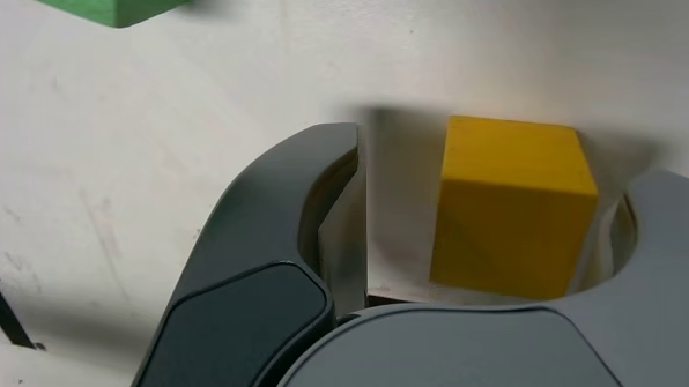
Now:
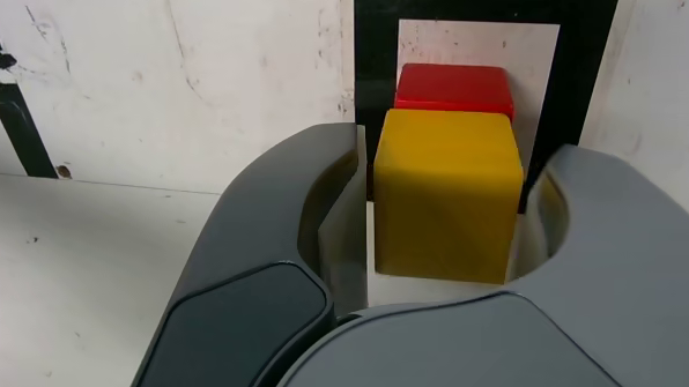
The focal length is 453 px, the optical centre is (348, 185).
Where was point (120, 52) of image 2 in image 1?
[80, 287]
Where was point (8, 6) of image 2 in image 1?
out of view
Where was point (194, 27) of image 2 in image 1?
[135, 282]
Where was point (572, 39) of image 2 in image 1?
hidden
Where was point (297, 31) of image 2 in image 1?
hidden
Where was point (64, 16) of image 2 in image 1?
[34, 261]
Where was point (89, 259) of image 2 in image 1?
out of view
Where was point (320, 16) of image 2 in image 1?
hidden
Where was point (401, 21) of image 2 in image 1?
hidden
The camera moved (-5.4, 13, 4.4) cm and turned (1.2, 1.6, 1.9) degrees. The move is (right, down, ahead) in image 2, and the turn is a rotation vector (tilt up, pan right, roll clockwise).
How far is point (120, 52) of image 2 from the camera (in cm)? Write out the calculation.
In image 1: (80, 287)
Lens distortion: small
With the camera's turn undone = (80, 287) rotated by (-1.2, -1.6, -1.9) degrees = (65, 308)
Parallax in y = 308 - 52 = 256 px
Pixels from centre = 308 - 185 = 123 px
Depth = (focal length * move down - pixels from centre * move ahead) / parallax = (453 * 13 - 123 * 4.4) / 256 = (5889 - 541.2) / 256 = 5347.8 / 256 = 20.9 cm
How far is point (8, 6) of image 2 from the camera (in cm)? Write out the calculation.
In image 1: out of view, so can't triangulate
Estimated depth ~ 20.2 cm
